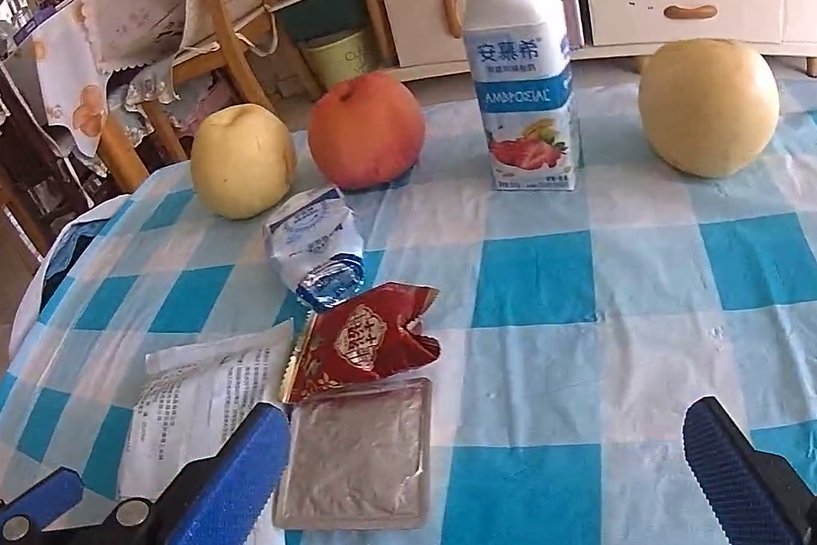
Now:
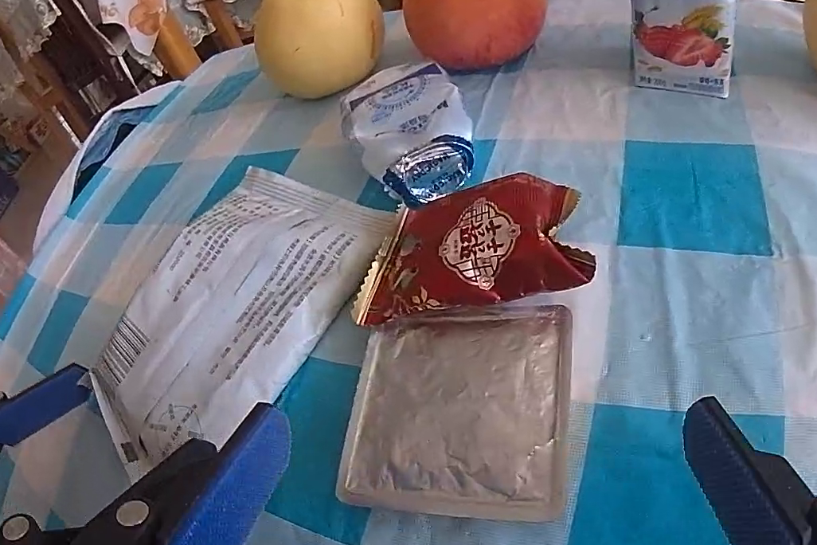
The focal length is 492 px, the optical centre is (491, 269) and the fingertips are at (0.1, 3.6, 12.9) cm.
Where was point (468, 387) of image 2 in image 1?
[361, 440]
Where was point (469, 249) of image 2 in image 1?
[354, 343]
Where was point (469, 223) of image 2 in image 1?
[353, 323]
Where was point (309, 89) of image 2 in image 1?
[237, 211]
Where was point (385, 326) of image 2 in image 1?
[302, 402]
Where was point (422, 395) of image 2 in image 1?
[330, 449]
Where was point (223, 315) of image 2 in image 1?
[185, 410]
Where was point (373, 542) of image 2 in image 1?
out of view
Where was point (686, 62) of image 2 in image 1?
[532, 166]
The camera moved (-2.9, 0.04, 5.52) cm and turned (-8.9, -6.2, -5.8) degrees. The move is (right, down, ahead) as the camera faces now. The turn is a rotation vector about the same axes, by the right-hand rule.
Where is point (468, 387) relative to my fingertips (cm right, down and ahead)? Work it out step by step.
In image 1: (361, 440)
Lens distortion: too large to triangulate
Depth ≈ 13.3 cm
Right of the camera = (x - centre x) · depth / focal length = (468 - 491) · 13.3 / 492 = -0.6 cm
Down from the camera = (y - centre y) · depth / focal length = (387 - 269) · 13.3 / 492 = 3.2 cm
Offset = (right, down, depth) - fingertips = (-0.6, 3.2, 13.3) - (0.1, 3.6, 12.9) = (-0.7, -0.4, 0.4) cm
Is that point where the fingertips would close? yes
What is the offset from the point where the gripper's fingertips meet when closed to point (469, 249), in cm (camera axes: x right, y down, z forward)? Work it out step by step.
In image 1: (354, 343)
Lens distortion: too large to triangulate
Depth ≈ 14.4 cm
Right of the camera = (x - centre x) · depth / focal length = (469 - 491) · 14.4 / 492 = -0.6 cm
Down from the camera = (y - centre y) · depth / focal length = (249 - 269) · 14.4 / 492 = -0.6 cm
Offset = (right, down, depth) - fingertips = (-0.6, -0.6, 14.4) - (0.1, 3.6, 12.9) = (-0.7, -4.2, 1.5) cm
Is that point where the fingertips would close? no
